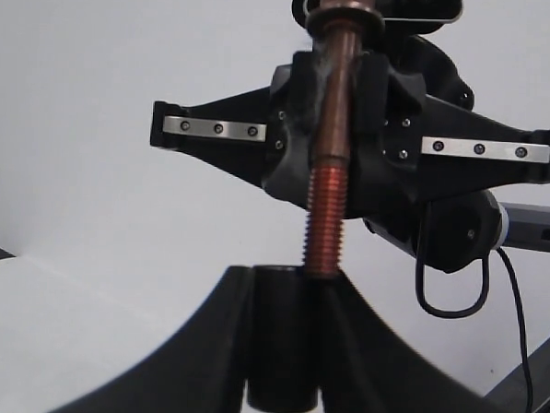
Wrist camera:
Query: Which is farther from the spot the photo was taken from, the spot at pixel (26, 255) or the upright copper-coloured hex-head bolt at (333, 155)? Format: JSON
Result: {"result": "spot at pixel (26, 255)"}
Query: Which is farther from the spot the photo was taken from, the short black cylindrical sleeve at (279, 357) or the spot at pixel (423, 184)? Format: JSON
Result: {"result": "spot at pixel (423, 184)"}
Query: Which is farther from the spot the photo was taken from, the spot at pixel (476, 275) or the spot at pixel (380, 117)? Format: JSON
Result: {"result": "spot at pixel (476, 275)"}
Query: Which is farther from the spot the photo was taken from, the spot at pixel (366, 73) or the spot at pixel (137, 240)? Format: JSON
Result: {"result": "spot at pixel (137, 240)"}
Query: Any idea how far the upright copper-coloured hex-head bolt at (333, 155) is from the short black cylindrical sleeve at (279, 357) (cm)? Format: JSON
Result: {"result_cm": 4.8}
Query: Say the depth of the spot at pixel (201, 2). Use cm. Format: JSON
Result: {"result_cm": 65.9}
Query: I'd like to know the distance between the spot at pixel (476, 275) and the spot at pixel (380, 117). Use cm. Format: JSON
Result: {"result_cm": 60.5}
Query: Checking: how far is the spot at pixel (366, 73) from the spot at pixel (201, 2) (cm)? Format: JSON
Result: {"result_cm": 62.1}
